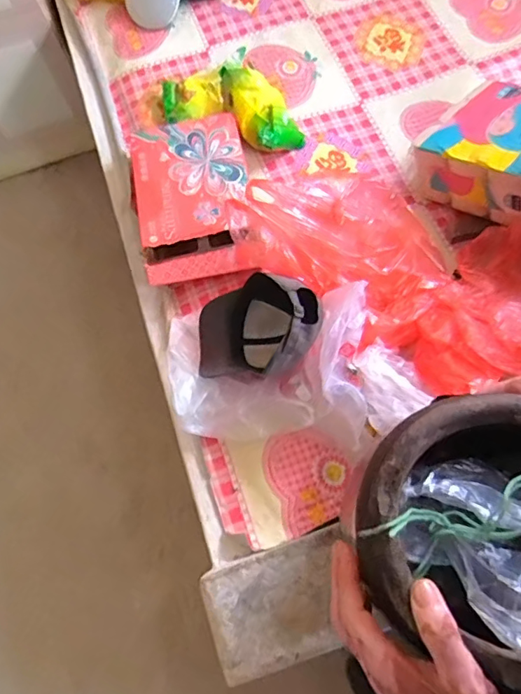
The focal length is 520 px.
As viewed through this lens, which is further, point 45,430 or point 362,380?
point 45,430

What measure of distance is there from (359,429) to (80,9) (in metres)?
1.376

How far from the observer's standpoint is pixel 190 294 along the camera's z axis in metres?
1.058

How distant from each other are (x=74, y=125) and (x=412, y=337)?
4.686 ft

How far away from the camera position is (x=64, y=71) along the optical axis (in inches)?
61.16

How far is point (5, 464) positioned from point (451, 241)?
4.565 feet

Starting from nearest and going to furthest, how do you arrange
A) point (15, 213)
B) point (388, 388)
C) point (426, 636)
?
point (426, 636), point (388, 388), point (15, 213)

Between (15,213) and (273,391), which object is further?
(15,213)

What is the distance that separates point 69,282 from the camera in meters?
1.763

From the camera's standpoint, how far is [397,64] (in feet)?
4.091

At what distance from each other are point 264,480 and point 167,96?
92.6 cm

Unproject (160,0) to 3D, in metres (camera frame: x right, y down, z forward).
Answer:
(-0.257, -0.896, 1.293)

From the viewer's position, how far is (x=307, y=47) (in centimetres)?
126.1

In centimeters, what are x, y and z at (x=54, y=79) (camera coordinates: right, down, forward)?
(-63.9, -83.6, 156.9)

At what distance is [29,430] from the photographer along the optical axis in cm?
160.2

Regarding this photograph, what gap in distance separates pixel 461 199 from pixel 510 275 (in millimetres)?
191

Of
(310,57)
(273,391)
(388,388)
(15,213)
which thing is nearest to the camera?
(388,388)

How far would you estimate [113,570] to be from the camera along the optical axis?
137.8cm

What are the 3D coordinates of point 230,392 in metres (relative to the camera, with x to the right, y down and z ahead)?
(-0.054, 0.080, 0.945)

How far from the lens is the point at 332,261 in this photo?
87.1 centimetres

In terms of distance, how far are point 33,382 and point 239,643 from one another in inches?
49.65

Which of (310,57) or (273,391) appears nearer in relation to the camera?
(273,391)

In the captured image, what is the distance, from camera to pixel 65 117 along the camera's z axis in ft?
5.539
